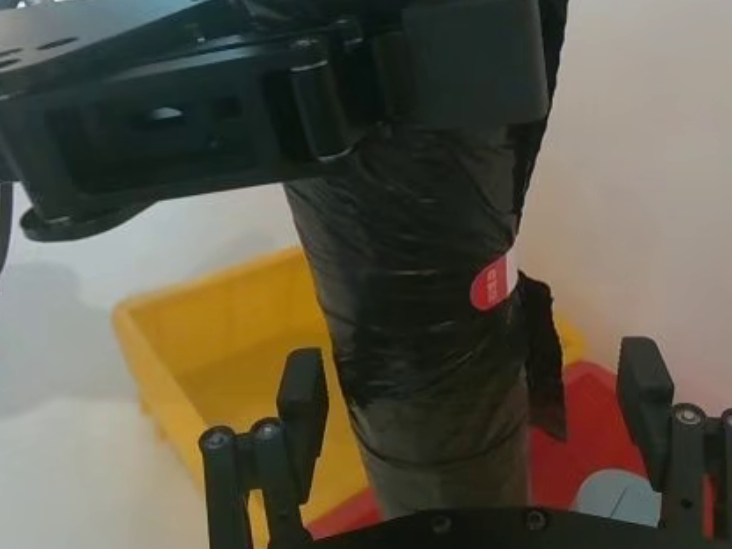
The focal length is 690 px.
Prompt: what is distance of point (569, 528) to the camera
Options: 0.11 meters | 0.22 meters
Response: 0.11 meters

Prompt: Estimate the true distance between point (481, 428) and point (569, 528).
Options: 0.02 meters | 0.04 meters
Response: 0.04 meters

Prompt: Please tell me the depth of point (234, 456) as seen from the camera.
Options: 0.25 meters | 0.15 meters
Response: 0.15 meters

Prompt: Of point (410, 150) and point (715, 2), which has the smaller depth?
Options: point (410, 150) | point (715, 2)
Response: point (410, 150)

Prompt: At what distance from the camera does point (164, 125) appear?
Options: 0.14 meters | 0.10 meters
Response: 0.10 meters

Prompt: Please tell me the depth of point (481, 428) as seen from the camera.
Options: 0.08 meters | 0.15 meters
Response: 0.15 meters

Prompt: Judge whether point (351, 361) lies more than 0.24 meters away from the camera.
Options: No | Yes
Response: No

